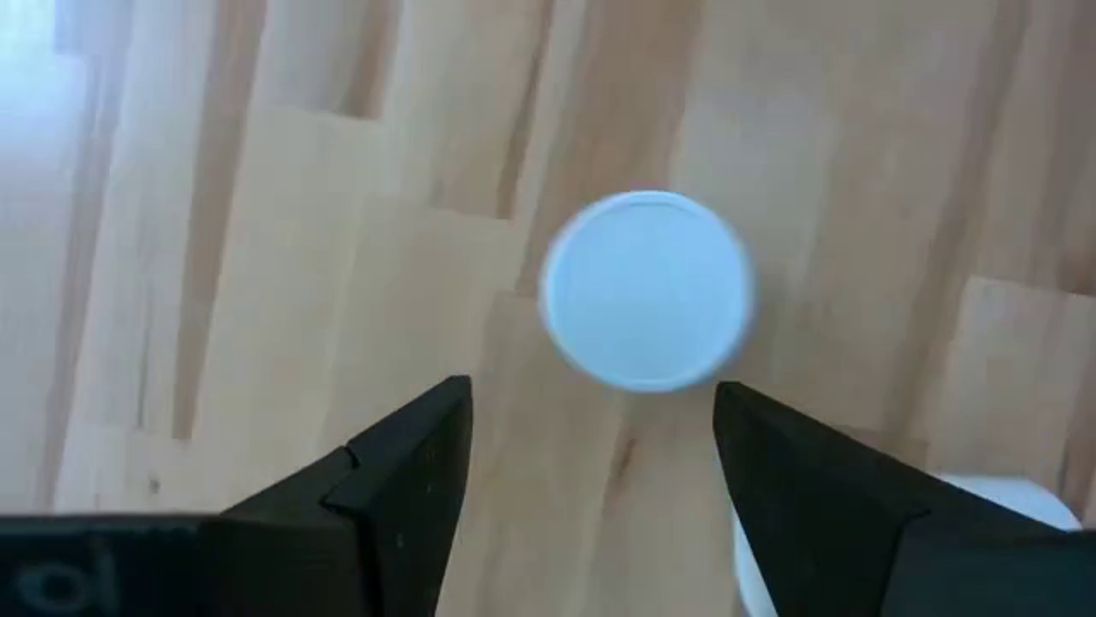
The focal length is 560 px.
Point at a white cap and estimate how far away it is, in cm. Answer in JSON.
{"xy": [648, 273], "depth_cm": 9.5}
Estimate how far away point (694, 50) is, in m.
0.161
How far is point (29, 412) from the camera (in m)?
0.185
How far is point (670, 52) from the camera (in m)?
0.162
